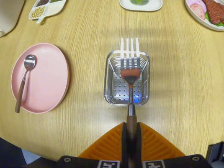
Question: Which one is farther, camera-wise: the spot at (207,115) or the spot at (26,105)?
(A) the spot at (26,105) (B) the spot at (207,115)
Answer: A

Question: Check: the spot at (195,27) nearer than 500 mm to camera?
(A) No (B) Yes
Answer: B

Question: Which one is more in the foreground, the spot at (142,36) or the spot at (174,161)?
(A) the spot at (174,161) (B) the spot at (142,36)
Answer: A

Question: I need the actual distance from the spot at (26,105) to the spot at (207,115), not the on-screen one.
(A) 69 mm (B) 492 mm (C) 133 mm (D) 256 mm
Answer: B

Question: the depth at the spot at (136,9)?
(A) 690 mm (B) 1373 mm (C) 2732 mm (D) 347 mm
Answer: D

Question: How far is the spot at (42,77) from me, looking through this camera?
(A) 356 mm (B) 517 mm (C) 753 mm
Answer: A

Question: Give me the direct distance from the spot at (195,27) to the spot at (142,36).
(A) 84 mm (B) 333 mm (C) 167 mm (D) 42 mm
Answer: C

